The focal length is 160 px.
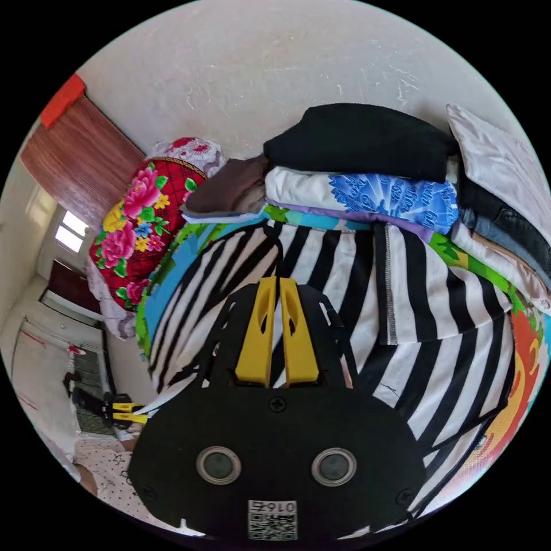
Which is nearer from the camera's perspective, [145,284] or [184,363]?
[184,363]

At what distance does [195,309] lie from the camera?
39.7 centimetres

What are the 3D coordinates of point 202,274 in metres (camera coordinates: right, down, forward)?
(-0.216, -0.016, 0.439)

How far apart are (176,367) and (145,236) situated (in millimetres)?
576

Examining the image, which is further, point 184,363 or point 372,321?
point 184,363

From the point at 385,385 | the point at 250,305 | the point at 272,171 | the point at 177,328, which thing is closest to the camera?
the point at 250,305

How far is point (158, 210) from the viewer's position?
0.581 m

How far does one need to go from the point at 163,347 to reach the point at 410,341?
61.3cm

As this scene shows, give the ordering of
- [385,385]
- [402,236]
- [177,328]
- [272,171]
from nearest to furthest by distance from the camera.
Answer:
[385,385] < [402,236] < [272,171] < [177,328]

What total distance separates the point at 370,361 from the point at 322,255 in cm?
20.5

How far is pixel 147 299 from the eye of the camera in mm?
559

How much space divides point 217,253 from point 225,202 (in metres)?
0.153

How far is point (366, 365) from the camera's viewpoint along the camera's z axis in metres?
0.196

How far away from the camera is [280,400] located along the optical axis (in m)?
0.046

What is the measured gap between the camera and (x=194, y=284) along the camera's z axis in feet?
1.437

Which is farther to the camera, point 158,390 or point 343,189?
point 158,390

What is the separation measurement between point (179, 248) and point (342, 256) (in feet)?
2.028

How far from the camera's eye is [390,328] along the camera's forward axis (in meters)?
0.195

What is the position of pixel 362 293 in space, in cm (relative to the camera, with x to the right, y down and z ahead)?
(13.9, 2.3, 24.2)

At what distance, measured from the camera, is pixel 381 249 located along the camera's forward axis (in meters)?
0.230

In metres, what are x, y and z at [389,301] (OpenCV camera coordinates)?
(0.171, 0.034, 0.211)

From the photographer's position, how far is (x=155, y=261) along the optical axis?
593 millimetres

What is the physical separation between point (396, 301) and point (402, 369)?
0.104 meters
